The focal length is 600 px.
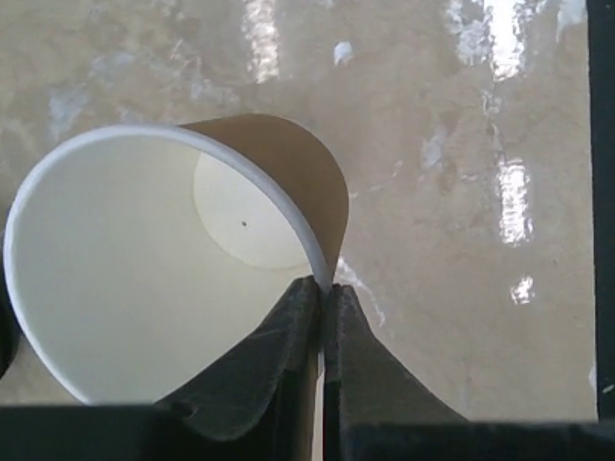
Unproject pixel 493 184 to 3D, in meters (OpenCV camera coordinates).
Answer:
(0.086, -0.021, 0.269)

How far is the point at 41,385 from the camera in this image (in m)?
0.322

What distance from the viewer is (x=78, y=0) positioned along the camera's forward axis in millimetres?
263

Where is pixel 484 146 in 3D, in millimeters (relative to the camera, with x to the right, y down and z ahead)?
(81, -38, 264)

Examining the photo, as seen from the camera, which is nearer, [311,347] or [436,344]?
[311,347]

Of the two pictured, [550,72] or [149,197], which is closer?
[149,197]

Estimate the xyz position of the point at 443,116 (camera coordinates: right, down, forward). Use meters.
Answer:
(0.062, -0.052, 0.262)

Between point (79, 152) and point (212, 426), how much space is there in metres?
0.098

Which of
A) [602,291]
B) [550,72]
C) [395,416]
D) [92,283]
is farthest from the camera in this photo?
[602,291]

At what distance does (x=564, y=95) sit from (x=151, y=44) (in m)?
0.186

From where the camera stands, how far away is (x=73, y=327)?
0.568 ft

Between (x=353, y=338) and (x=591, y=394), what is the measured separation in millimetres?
244

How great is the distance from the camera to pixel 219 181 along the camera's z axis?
210 millimetres

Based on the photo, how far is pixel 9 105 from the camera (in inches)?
11.03

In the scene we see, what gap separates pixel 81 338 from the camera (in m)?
0.174

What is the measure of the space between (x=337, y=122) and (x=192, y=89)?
67 millimetres

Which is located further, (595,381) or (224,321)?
(595,381)

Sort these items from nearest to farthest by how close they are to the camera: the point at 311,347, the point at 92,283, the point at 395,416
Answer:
the point at 395,416
the point at 311,347
the point at 92,283

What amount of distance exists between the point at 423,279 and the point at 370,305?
29 mm

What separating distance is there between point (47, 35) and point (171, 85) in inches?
2.31

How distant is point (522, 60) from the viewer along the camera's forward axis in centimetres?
25.1

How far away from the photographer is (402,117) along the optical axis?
0.264m

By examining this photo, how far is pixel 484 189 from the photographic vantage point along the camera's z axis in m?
0.270
